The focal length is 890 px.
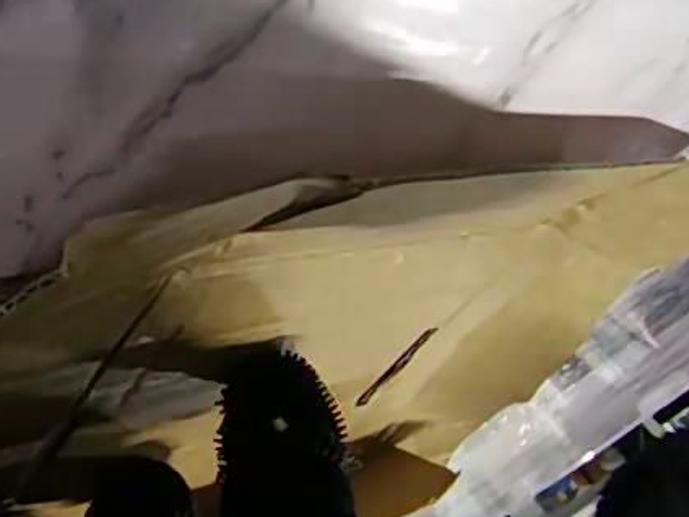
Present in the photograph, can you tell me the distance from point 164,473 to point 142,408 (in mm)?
15

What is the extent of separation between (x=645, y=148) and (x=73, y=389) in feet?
0.497

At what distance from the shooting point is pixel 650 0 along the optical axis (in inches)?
6.07

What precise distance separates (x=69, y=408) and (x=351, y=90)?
2.08 inches

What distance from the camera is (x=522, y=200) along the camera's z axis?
0.504ft

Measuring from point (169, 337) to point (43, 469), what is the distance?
2.5cm

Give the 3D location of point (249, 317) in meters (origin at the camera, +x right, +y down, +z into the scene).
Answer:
(-0.012, 0.008, 0.115)

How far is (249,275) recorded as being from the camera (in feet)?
0.354

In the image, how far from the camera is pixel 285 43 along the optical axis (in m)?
0.099

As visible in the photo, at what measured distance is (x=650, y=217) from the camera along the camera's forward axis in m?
0.191

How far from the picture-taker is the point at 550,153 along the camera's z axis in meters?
0.179

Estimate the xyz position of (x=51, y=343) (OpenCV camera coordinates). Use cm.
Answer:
(-3.2, 0.9, 9.3)

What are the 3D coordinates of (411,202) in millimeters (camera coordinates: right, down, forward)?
(8, -7, 126)

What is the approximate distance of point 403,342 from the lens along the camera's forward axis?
167 millimetres

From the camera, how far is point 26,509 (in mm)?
112

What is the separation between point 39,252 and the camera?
0.093 metres
